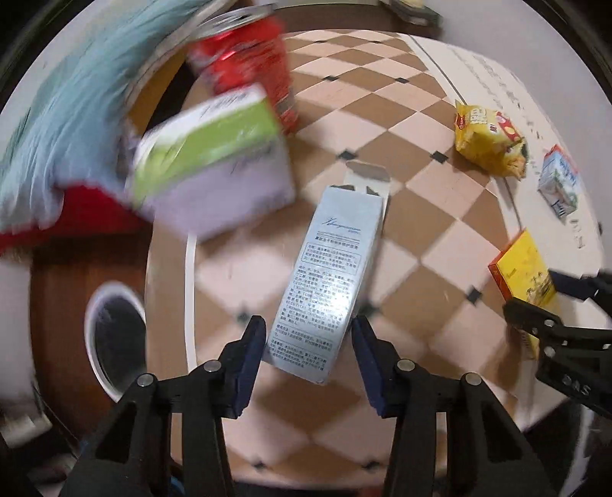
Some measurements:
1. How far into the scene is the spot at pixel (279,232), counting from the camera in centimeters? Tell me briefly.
16.3 centimetres.
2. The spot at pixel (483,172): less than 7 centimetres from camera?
No.
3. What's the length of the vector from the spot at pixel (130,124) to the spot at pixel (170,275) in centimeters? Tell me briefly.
My estimate is 41.0 centimetres.
